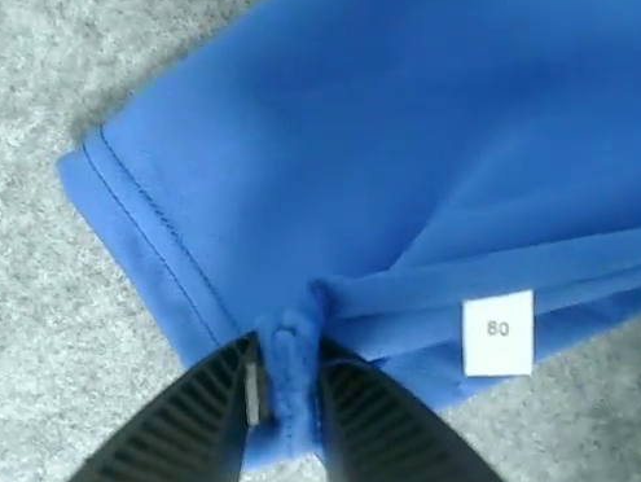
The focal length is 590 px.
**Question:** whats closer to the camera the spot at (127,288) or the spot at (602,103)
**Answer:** the spot at (602,103)

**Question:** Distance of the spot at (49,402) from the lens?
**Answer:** About 213 mm from the camera.

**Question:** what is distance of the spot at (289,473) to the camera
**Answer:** Roughly 234 mm.

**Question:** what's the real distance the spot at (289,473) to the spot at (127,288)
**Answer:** My estimate is 102 mm.

